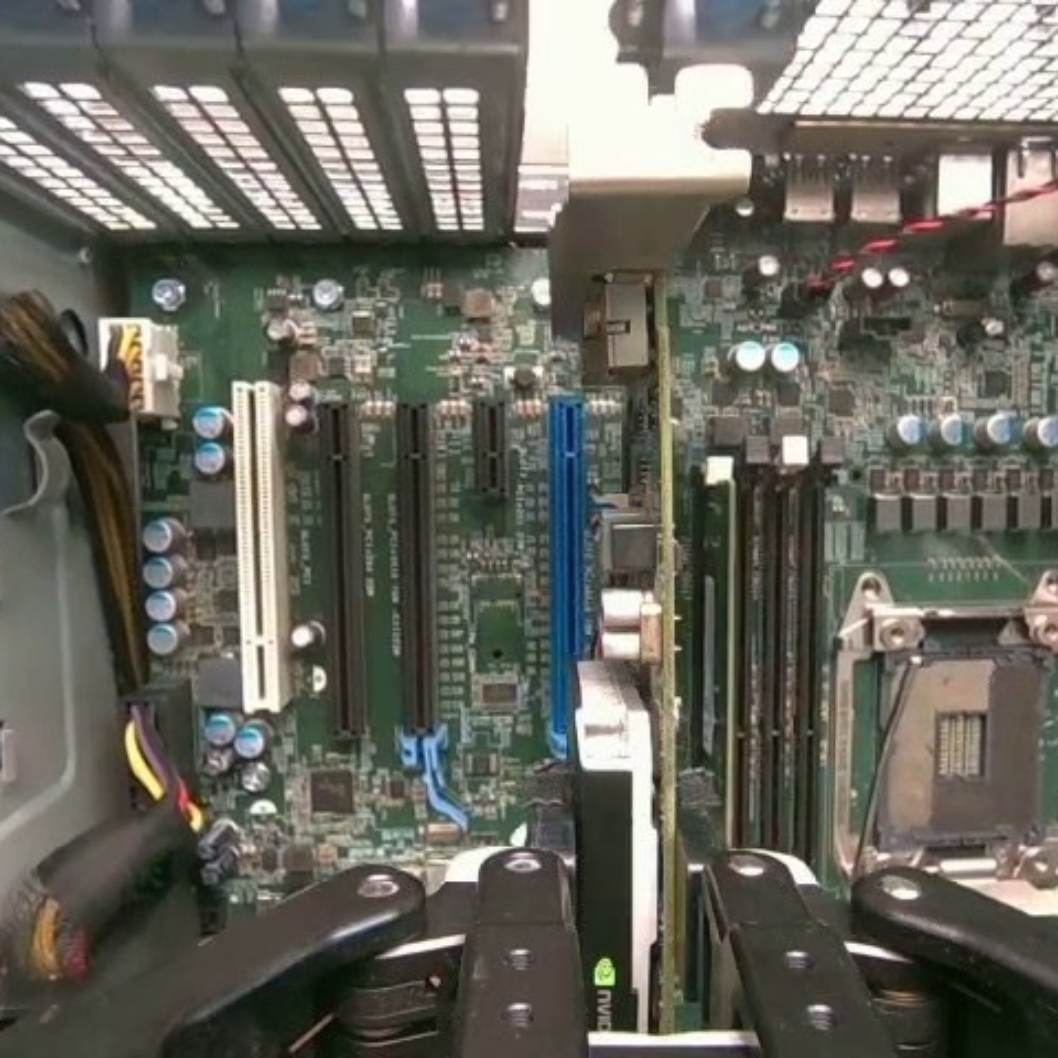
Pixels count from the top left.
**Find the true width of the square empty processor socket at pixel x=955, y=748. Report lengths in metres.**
roughly 0.046 metres

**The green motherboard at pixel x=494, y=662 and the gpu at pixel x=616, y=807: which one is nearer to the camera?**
the gpu

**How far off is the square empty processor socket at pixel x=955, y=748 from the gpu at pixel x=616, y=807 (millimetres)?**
roughly 170 millimetres

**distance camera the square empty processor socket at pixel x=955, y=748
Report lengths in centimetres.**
roughly 25.5 centimetres

